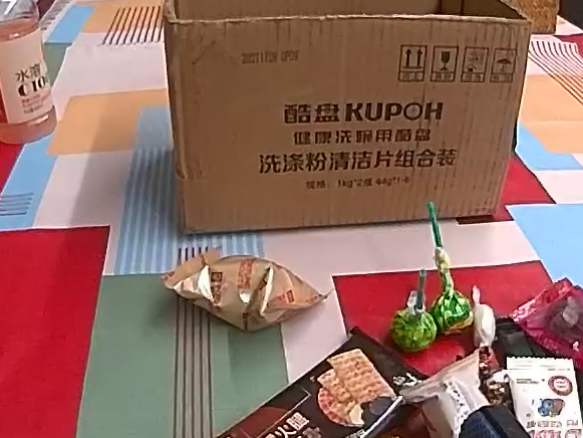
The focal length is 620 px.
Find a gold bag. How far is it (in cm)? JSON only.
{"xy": [242, 291], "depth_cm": 33.4}
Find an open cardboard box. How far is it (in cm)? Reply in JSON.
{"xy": [346, 108], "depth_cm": 36.3}
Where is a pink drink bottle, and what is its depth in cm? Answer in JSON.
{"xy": [14, 42], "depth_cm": 50.4}
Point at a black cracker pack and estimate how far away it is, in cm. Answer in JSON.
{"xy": [305, 435], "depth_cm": 27.2}
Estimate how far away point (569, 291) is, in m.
0.302
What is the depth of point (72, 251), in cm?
42.0
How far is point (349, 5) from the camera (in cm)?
46.2
